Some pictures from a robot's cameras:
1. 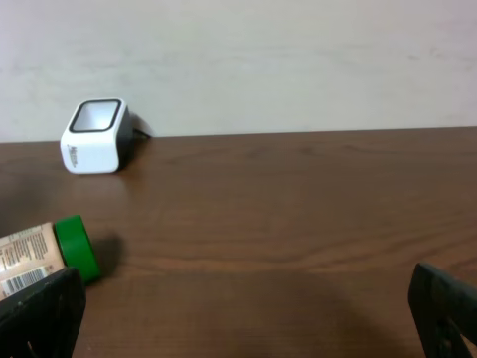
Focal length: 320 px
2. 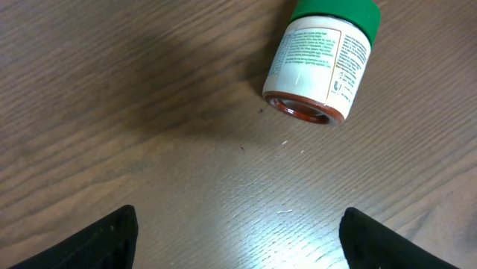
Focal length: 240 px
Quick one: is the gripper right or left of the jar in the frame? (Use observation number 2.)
left
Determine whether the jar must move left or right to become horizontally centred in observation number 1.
right
